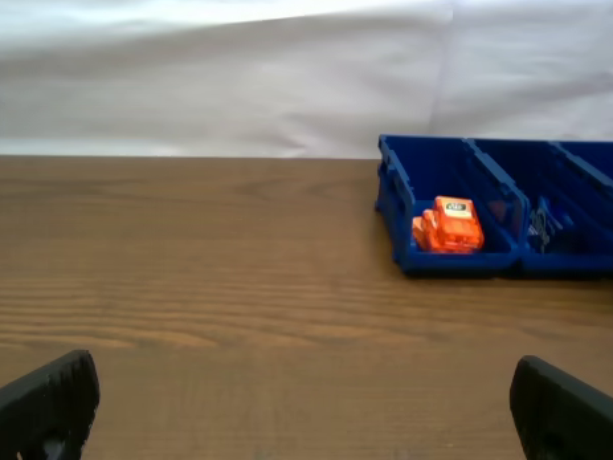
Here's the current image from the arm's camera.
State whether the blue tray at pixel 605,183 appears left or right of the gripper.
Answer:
right
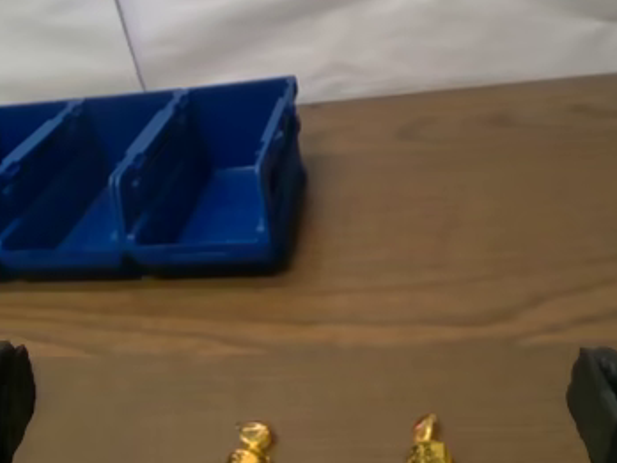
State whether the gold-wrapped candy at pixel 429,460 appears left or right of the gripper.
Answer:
right
